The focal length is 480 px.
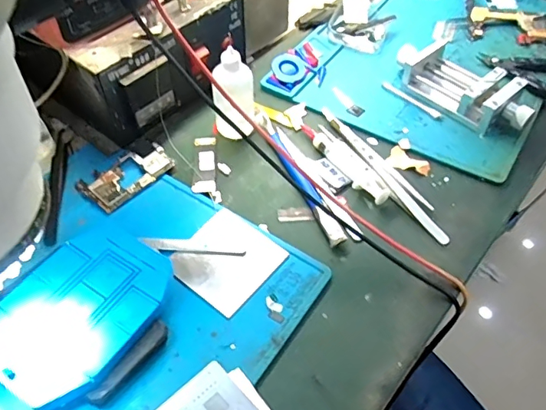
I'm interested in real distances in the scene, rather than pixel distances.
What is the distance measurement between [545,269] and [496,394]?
0.35 m

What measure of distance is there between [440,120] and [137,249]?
0.977ft

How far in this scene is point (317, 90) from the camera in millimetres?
480

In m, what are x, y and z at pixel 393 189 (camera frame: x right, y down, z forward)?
(0.098, -0.013, 0.392)

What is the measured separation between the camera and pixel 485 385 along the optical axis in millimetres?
1272

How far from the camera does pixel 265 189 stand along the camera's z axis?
15.98 inches

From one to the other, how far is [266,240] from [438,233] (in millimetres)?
133

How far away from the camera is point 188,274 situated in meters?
0.35

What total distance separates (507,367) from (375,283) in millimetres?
1088

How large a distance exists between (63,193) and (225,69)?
0.17 m

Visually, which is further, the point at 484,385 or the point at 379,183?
the point at 484,385

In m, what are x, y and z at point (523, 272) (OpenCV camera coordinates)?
(0.649, 0.176, 1.247)

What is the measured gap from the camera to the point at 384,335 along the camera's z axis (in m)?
0.32

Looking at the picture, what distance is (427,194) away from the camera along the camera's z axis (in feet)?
1.29

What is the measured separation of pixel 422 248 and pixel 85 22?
11.04 inches

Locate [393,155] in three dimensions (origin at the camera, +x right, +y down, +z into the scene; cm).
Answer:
(10.7, -4.4, 42.5)

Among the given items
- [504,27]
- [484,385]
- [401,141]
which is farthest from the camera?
[484,385]

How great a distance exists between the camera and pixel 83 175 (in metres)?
0.41

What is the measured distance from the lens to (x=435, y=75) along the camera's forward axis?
18.69 inches

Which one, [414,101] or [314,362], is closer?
[314,362]

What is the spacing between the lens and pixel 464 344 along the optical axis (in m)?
1.27

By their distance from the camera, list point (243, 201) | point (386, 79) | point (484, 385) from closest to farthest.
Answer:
1. point (243, 201)
2. point (386, 79)
3. point (484, 385)

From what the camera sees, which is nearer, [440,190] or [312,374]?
[312,374]
